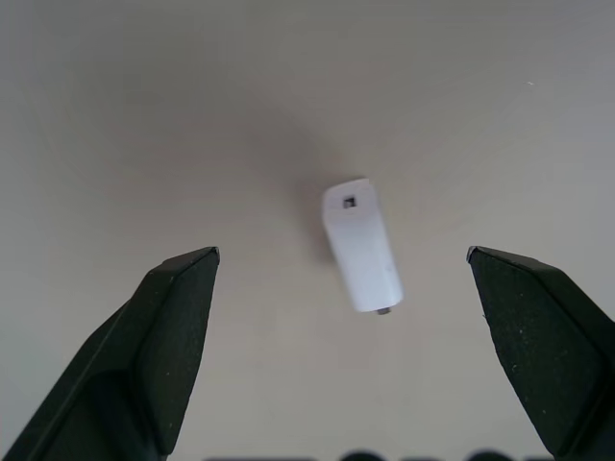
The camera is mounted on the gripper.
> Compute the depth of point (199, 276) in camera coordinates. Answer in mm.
about 88 millimeters
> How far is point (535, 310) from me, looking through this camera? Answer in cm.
about 7.4 centimeters
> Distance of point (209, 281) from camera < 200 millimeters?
yes
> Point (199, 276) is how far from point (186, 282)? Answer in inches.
about 0.4 inches
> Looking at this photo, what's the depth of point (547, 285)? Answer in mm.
about 72 millimeters
